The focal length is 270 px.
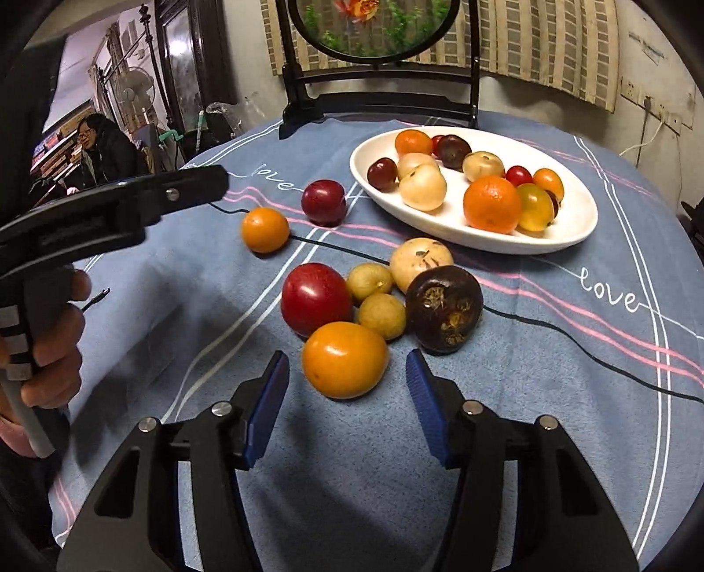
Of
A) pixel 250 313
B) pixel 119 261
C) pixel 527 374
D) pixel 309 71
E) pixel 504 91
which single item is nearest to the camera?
pixel 527 374

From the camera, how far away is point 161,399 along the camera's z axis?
0.133 meters

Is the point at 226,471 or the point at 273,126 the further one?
the point at 273,126

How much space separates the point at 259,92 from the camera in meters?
1.169

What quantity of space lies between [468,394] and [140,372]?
215mm

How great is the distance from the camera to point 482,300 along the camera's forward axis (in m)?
0.131

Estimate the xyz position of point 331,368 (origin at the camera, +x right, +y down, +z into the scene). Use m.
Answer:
(-0.007, 0.035, 0.113)

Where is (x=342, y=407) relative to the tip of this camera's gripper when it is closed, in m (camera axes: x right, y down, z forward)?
(-0.004, 0.025, 0.000)

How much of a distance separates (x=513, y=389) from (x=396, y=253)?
10.7cm

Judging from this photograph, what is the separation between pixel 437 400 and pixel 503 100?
1.109 m

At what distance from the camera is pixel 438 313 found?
12.6 cm

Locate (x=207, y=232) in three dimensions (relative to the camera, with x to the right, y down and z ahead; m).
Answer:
(-0.143, -0.056, 0.245)

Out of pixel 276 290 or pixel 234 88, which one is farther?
pixel 234 88

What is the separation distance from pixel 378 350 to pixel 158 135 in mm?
2122

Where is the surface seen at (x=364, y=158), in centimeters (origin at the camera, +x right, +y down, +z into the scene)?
(1.6, -13.4, 26.0)

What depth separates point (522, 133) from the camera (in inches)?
13.63

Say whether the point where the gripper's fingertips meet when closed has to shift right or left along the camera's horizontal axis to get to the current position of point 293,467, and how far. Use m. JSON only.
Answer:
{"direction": "left", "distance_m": 0.028}

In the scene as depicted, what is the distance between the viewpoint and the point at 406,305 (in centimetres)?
13.7

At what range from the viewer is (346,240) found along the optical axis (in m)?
0.211

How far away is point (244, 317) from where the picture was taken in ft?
0.574

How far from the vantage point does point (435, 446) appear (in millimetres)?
70

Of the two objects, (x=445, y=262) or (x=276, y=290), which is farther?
(x=276, y=290)

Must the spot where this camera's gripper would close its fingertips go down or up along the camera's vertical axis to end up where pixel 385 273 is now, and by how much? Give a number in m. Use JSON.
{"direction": "up", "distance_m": 0.045}

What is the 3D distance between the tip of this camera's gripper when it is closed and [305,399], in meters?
0.034

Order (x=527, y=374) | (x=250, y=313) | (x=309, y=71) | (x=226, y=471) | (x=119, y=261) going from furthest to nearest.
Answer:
1. (x=309, y=71)
2. (x=119, y=261)
3. (x=250, y=313)
4. (x=527, y=374)
5. (x=226, y=471)

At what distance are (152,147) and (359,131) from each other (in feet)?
5.824

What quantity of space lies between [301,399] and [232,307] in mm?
87
